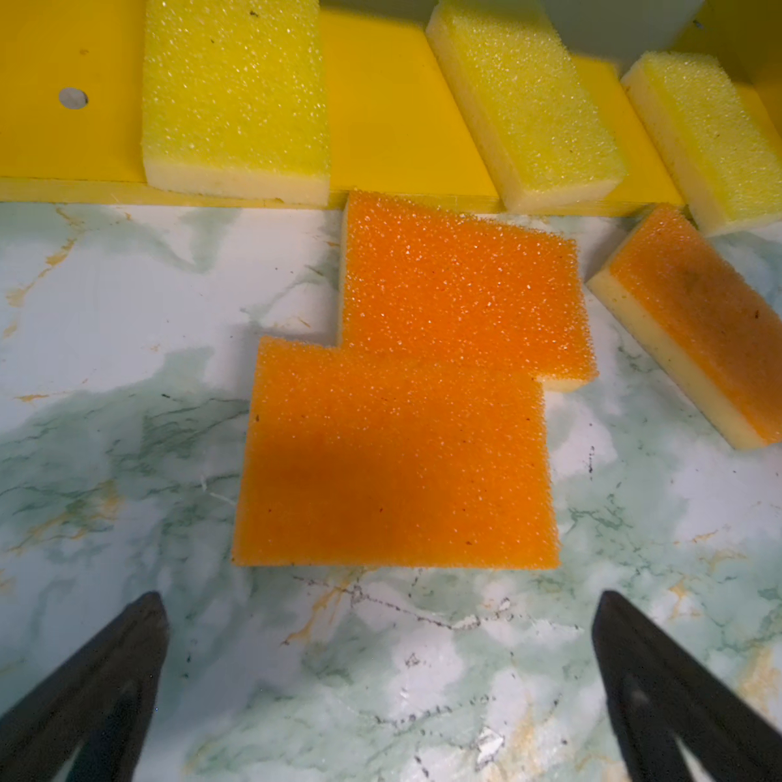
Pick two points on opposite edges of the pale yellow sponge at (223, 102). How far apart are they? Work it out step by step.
Real size ≈ 6.9 cm
Endpoints: (143, 102), (326, 102)
Apparent size = 326 − 143 = 183 px
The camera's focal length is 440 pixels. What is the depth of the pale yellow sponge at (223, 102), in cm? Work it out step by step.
Depth = focal length × real size ÷ apparent size = 440 × 6.9 ÷ 183 = 16.6 cm
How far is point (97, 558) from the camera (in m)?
0.139
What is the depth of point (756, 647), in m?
0.199
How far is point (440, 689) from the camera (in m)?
0.156
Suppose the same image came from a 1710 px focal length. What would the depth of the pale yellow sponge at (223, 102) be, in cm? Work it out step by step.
Depth = focal length × real size ÷ apparent size = 1710 × 6.9 ÷ 183 = 64.5 cm
